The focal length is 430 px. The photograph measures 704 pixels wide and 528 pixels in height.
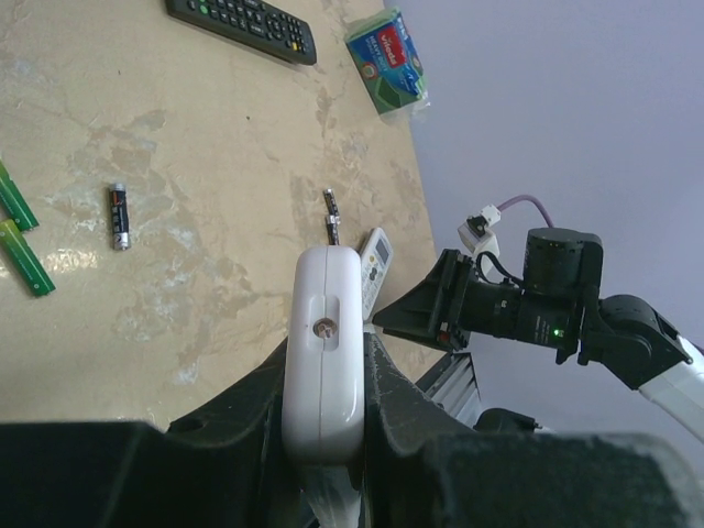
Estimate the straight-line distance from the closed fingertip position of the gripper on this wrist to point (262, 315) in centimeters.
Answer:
24.6

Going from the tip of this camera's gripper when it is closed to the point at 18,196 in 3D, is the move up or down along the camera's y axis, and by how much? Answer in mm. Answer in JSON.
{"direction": "up", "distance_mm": 62}

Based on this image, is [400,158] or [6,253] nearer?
[6,253]

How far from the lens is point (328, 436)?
0.084 meters

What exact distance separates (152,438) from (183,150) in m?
0.338

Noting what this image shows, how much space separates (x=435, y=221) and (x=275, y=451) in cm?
76.4

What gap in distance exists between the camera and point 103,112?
0.933ft

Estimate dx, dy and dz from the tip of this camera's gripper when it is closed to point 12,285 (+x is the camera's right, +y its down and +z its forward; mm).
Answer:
(-176, -15, 77)

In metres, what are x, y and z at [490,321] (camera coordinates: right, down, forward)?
(0.138, 0.057, 0.453)

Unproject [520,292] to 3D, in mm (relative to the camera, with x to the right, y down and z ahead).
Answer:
(170, 26, 448)

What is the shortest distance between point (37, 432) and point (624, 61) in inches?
32.18

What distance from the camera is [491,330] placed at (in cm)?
45.5

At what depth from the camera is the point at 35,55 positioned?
0.833ft

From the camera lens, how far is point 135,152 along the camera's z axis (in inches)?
11.83

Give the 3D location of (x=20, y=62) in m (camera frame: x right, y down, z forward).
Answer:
(-0.197, -0.119, 0.247)

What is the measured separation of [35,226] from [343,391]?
231 millimetres

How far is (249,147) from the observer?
0.401 m

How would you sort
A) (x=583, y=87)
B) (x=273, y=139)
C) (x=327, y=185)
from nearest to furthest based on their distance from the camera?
(x=273, y=139)
(x=327, y=185)
(x=583, y=87)

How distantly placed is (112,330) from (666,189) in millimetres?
736

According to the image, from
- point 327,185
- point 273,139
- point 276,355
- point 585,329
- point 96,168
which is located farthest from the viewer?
point 327,185

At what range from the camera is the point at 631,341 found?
380 mm

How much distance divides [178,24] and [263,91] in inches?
3.91

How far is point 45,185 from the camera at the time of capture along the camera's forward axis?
0.247 m

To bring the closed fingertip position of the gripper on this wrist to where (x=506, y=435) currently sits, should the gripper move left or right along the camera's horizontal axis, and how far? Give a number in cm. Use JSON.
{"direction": "right", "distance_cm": 2.0}

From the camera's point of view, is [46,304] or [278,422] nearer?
[278,422]

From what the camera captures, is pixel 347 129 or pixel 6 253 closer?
pixel 6 253

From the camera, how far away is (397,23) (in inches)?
23.12
